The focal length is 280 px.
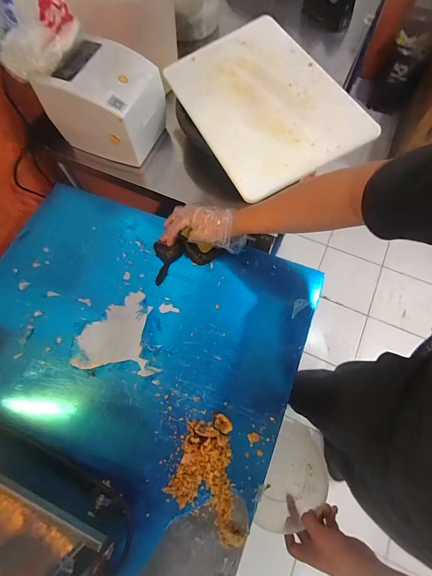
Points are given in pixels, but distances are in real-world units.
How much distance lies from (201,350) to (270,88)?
1.941ft

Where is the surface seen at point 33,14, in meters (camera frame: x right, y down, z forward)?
(-0.331, -0.498, 0.512)

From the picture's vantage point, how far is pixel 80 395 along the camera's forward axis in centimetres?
51.2

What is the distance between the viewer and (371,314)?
1.44 m

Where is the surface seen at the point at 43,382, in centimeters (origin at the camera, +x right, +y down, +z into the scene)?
(-31.9, 17.4, 51.9)

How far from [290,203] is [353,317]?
119.6 cm

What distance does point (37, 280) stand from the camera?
23.40 inches

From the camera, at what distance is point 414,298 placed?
1411mm

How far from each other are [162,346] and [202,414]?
0.466 ft

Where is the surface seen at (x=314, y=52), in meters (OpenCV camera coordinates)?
(0.338, -0.808, 0.963)

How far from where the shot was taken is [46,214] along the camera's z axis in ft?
2.18

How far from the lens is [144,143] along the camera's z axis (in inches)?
25.65

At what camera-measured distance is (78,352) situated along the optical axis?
1.730 ft

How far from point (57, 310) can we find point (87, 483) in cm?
31.6

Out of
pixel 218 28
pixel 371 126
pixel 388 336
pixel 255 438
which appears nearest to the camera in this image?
pixel 255 438

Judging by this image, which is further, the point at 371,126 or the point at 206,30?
the point at 206,30

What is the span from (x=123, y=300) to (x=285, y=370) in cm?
34.6

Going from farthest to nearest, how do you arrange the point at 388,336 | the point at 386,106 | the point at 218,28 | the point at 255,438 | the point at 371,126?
the point at 386,106, the point at 388,336, the point at 218,28, the point at 371,126, the point at 255,438

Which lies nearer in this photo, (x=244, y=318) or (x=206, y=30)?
(x=244, y=318)

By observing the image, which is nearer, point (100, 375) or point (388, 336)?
point (100, 375)

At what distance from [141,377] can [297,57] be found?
776mm

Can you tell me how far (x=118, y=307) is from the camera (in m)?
0.57

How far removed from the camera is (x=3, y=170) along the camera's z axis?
70.0 centimetres
